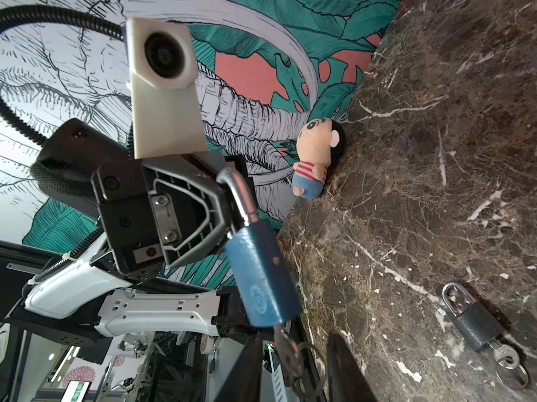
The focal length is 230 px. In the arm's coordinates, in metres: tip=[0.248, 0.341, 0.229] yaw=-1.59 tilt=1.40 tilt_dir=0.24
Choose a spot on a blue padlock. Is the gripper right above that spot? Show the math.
Blue padlock: pixel (263, 276)
Where the gripper would land: (517, 399)
Error right in the image ≈ 0.016 m (measured in the arm's xy plane; from this camera angle, the point appears left of the landing spot)
Error up in the image ≈ 0.015 m
Image right, in the arm's axes = (cos(yaw), sin(yaw)) = (cos(-1.59), sin(-1.59)) = (-0.019, -1.000)
Image up, in the arm's axes = (-sin(yaw), cos(yaw)) = (1.000, -0.019)
Move = error right · image right + error up · image up = 0.016 · (-0.019, -1.000) + 0.015 · (1.000, -0.019) = (0.015, -0.016) m
Target = tip + move = (0.248, 0.341) + (0.015, -0.016) = (0.263, 0.325) m
Distance to move = √(0.015² + (-0.016)²) = 0.022 m
Lined up (within 0.02 m)? 0.022 ≥ 0.02, so no
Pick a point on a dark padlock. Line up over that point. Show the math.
Dark padlock: pixel (473, 322)
Where the gripper would land: (517, 399)
Error right in the image ≈ 0.001 m
Error up in the image ≈ 0.052 m
Image right, in the arm's axes = (cos(yaw), sin(yaw)) = (cos(-1.59), sin(-1.59)) = (-0.019, -1.000)
Image up, in the arm's axes = (-sin(yaw), cos(yaw)) = (1.000, -0.019)
Move = error right · image right + error up · image up = 0.001 · (-0.019, -1.000) + 0.052 · (1.000, -0.019) = (0.052, -0.002) m
Target = tip + move = (0.248, 0.341) + (0.052, -0.002) = (0.300, 0.339) m
Distance to move = √(0.052² + (-0.002)²) = 0.052 m
Lined up before the move (within 0.02 m)? 0.052 ≥ 0.02, so no
